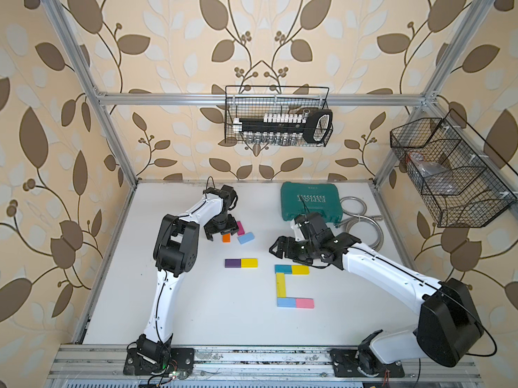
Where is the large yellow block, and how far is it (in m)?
(250, 262), 0.950 m
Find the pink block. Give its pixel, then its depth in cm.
(301, 303), 85.2 cm
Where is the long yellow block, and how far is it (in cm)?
(281, 277), 91.9 cm
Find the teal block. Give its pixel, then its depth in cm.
(278, 269), 94.2 cm
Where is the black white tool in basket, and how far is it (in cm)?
(315, 125), 85.4 cm
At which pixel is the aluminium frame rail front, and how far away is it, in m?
(73, 362), 0.766 m
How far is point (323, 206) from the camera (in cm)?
107.8
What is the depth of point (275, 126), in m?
0.845
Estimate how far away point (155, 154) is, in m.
1.153
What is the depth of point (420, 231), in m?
0.985
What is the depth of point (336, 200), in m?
1.096
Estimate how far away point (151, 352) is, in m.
0.649
